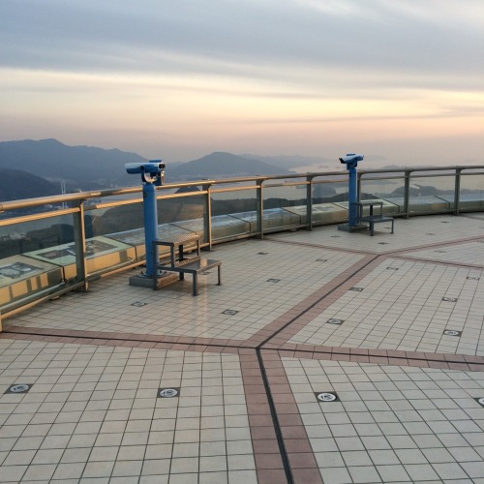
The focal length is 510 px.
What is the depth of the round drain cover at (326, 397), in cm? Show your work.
Edge pixels: (316, 397), (337, 397)
Real span ≈ 15.4 cm
Span in pixels = 337 - 316 = 21 px
Distance = focal length * real span / span in pixels = 510 * 15.4 / 21 = 374.0 cm
